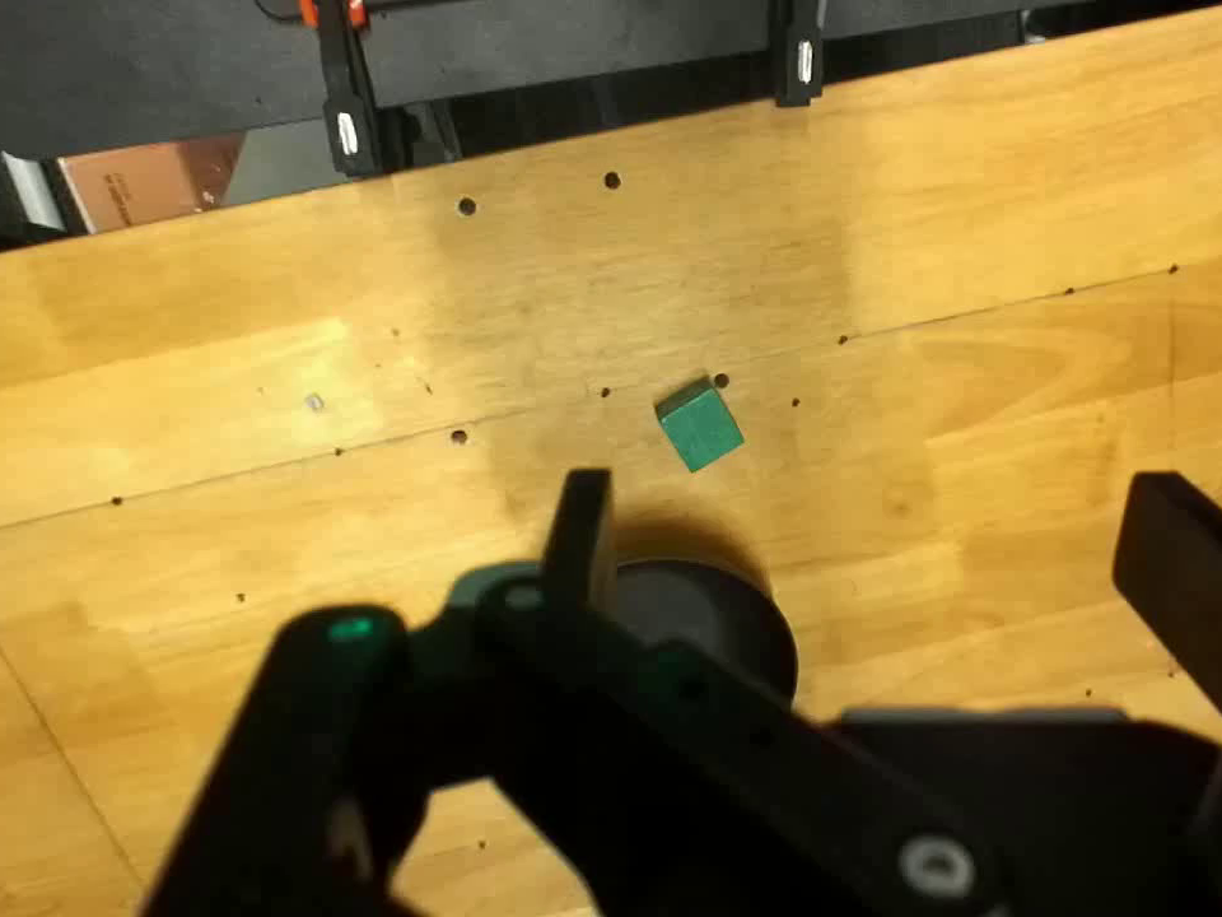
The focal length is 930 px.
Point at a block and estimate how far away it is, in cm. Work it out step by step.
Position in the image: (705, 429)
Edge pixels: (678, 391), (720, 457)
Size in pixels = sqrt((720 - 678)^2 + (457 - 391)^2) = 78 px
Actual size ≈ 4.5 cm
Depth = focal length * actual size / size in pixels = 930 * 4.5 / 78 = 53.7 cm
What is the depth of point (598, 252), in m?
0.522
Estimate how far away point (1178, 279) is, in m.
0.568
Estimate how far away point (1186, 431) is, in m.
0.599
